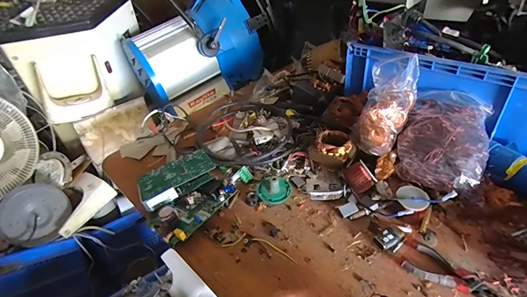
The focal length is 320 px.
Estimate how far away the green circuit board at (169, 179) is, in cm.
63.5
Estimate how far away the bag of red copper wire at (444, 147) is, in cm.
61.2
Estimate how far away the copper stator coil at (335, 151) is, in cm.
65.9
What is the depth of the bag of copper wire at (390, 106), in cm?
64.5
